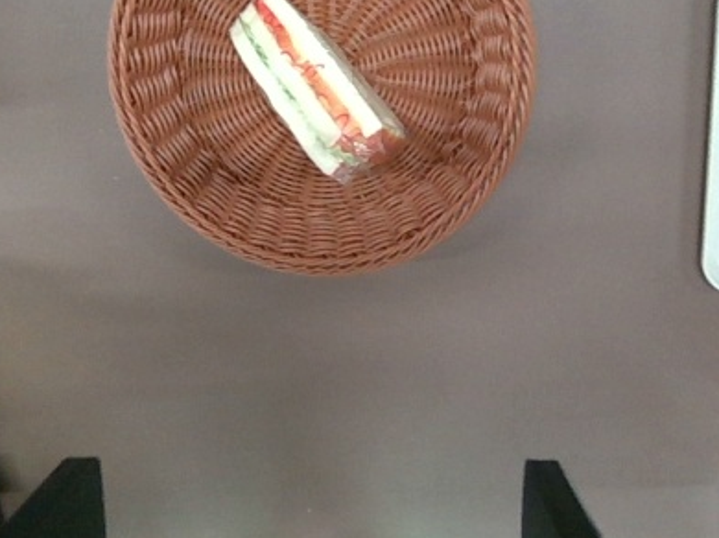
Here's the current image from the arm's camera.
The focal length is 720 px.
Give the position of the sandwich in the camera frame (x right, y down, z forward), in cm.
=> [-3.6, -9.9, 44.9]
